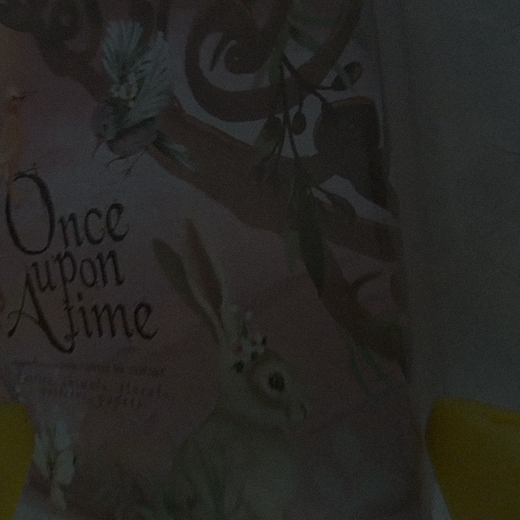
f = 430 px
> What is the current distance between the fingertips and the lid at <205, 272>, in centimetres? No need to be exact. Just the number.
3
